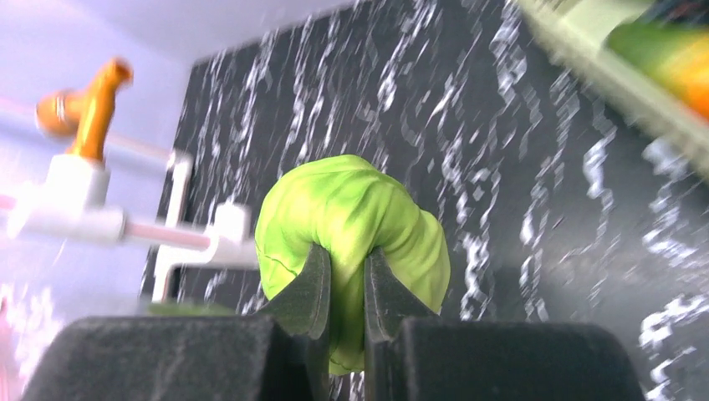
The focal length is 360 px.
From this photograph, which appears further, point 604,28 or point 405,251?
point 604,28

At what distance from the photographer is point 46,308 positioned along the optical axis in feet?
2.212

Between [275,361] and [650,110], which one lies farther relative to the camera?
[650,110]

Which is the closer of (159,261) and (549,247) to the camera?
(549,247)

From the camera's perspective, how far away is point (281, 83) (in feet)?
2.110

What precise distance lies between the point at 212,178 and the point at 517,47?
0.560 metres

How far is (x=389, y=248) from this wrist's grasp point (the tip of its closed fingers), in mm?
18

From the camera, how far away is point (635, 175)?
1.048 feet

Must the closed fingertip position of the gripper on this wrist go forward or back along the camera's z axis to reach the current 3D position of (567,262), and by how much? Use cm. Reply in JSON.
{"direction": "forward", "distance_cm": 18.6}

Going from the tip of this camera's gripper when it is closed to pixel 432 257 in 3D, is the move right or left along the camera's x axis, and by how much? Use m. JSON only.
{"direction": "right", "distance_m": 0.033}

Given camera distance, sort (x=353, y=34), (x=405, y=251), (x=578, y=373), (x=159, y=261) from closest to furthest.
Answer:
(x=578, y=373) → (x=405, y=251) → (x=353, y=34) → (x=159, y=261)

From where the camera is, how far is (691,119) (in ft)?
0.845

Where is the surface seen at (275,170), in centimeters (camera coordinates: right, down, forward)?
(-13.2, -5.7, 60.0)

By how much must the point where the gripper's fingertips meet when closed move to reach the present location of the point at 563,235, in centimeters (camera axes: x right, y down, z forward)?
(19.9, 1.0, 19.2)

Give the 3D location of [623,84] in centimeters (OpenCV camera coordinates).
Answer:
(21.3, -9.5, 28.5)

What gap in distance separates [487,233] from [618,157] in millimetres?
137

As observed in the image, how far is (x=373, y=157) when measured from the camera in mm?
490

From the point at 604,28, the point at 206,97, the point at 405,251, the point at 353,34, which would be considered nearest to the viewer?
the point at 405,251

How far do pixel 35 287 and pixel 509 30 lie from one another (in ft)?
2.896

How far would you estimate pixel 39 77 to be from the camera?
2.149ft

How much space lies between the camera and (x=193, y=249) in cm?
35.1

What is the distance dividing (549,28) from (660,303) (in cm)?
25.4

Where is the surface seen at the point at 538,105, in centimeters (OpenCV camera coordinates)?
(19.4, -10.4, 38.1)

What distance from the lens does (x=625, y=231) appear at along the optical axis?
0.315 meters

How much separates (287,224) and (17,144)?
0.766 m

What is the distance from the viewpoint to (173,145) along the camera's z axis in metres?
0.823

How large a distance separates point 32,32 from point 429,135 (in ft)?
2.409
